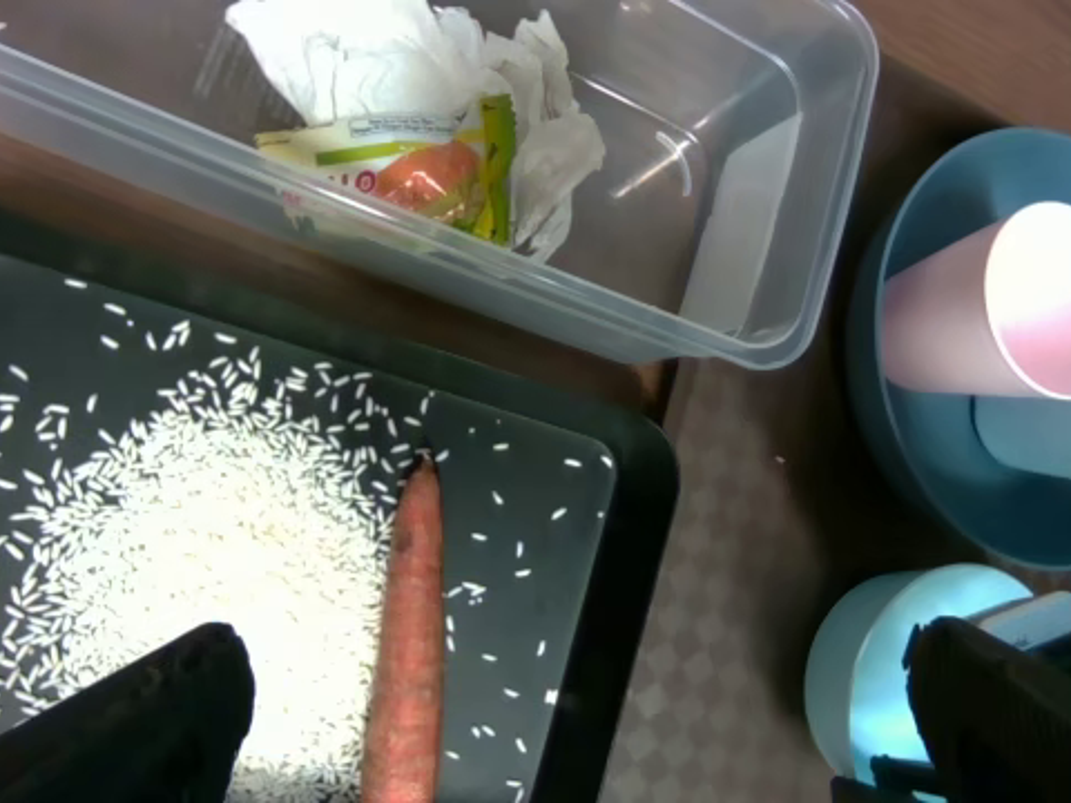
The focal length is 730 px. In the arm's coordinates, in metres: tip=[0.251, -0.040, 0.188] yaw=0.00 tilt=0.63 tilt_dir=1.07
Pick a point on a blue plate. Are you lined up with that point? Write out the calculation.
Blue plate: at (1052, 523)
Spot straight below the gripper: (408, 533)
Gap right in the picture ≈ 0.298 m
Gap up in the picture ≈ -0.001 m
Picture right, in the arm's axes = (cos(yaw), sin(yaw)) = (cos(0.00), sin(0.00)) = (1.000, 0.000)
Picture up, in the arm's axes = (-sin(yaw), cos(yaw)) = (0.000, 1.000)
Move = gap right × picture right + gap up × picture up = 0.298 × (1.000, 0.000) + (-0.001) × (0.000, 1.000) = (0.298, -0.001) m
Target = tip + move = (0.251, -0.040) + (0.298, -0.001) = (0.549, -0.041) m
Distance to move = √(0.298² + (-0.001)²) = 0.298 m
Lined up (within 0.02 m)? 0.298 ≥ 0.02, so no
